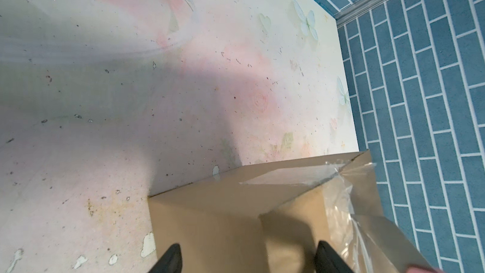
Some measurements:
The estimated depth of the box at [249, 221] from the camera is 0.09 m.
